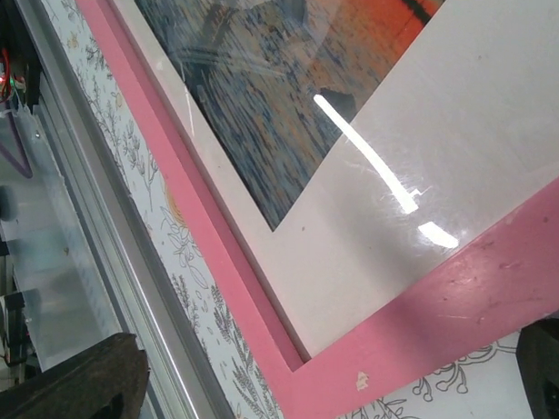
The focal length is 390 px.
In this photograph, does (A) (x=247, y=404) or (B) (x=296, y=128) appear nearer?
(B) (x=296, y=128)

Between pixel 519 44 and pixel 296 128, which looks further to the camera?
pixel 296 128

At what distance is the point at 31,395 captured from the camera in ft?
0.217

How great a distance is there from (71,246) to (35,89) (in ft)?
0.538

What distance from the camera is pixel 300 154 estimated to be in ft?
0.468

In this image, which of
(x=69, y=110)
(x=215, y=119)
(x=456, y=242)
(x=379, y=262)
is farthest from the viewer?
(x=69, y=110)

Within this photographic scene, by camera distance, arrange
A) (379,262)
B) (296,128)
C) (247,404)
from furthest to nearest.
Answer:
(247,404), (296,128), (379,262)

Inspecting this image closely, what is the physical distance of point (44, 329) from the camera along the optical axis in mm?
613

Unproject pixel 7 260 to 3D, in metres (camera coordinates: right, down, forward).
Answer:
(-0.507, 0.096, 0.787)

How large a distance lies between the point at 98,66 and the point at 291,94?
0.214m

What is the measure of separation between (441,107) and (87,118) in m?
0.320

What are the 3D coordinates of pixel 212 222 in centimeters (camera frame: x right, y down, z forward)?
(-2.8, 0.5, 17.0)

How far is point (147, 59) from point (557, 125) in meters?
0.186

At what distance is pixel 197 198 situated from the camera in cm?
17.7

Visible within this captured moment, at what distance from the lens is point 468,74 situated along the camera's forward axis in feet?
0.307

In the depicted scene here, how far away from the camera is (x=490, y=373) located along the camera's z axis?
0.338 ft

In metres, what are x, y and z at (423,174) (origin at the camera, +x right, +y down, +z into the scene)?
(0.040, -0.010, 0.106)

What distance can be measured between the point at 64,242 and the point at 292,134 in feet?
1.264

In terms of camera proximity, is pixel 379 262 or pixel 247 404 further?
pixel 247 404

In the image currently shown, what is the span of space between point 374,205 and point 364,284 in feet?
0.086

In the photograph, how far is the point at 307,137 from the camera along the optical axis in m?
0.139

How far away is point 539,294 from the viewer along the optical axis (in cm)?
7.7

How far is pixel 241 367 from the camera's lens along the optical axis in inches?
8.26
